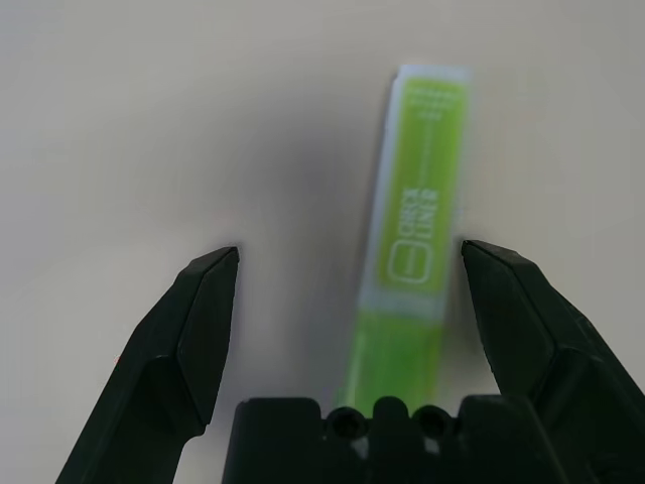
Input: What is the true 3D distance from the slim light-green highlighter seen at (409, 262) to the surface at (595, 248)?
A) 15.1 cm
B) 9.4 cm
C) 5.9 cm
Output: C
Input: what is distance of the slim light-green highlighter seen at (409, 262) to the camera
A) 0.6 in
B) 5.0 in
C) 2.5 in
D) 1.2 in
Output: B
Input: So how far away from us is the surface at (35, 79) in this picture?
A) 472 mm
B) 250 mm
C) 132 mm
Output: C
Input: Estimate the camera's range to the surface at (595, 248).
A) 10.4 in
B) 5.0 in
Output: B
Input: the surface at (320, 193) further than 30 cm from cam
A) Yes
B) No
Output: B
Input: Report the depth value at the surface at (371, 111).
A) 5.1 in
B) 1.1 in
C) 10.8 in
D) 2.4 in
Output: A
